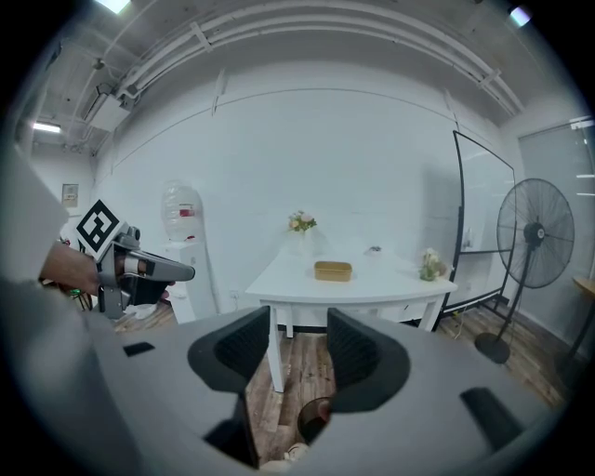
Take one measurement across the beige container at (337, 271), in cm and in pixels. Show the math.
Real size: about 15.0 cm
Edge pixels: (315, 271), (351, 271)
Size in the image = 351 - 315 = 36 px
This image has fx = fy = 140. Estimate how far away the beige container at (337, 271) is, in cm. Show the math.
Distance from the camera = focal length * real size / size in the image = 140 * 15.0 / 36 = 58.3 cm
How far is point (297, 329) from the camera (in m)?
1.130
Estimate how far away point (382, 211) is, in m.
0.953
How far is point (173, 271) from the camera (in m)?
0.169
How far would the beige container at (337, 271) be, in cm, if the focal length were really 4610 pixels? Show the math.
Distance from the camera = focal length * real size / size in the image = 4610 * 15.0 / 36 = 1920.8 cm
